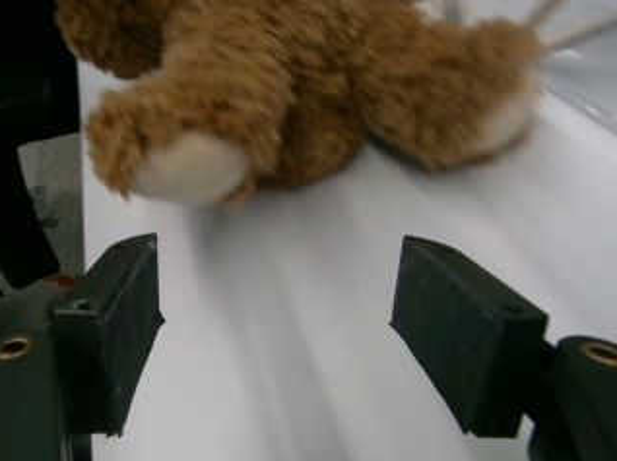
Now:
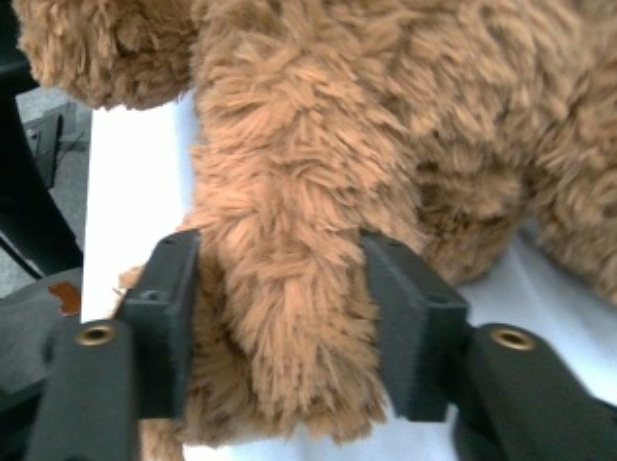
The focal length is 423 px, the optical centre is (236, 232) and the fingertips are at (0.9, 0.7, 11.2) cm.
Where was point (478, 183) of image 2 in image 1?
[324, 75]
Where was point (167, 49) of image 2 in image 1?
[147, 33]
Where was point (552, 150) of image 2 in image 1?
[354, 54]
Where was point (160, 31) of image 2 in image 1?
[143, 19]
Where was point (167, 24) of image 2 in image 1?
[148, 17]
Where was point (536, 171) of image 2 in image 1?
[351, 70]
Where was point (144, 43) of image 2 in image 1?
[135, 23]
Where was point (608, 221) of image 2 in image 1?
[384, 85]
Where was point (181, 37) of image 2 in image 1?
[155, 29]
